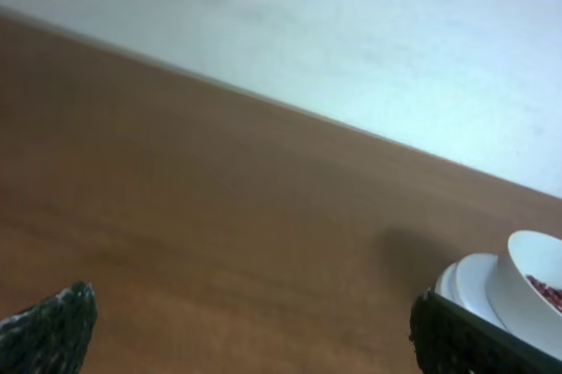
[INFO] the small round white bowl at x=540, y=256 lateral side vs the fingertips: Right
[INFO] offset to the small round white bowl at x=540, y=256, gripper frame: Right 9.9 inches, then down 4.5 inches, then forward 6.8 inches
